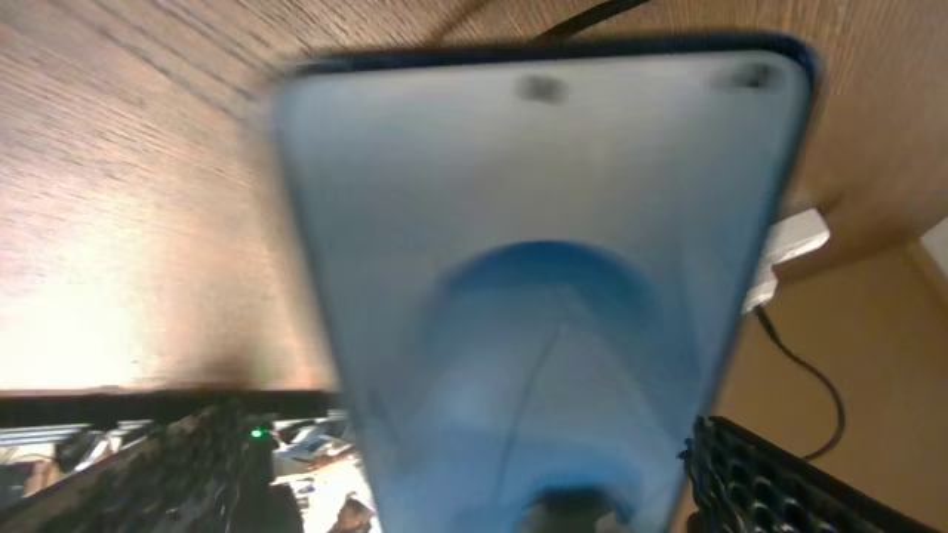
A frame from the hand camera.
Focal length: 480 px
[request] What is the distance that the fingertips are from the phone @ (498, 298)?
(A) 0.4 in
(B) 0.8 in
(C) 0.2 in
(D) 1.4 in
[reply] (D)
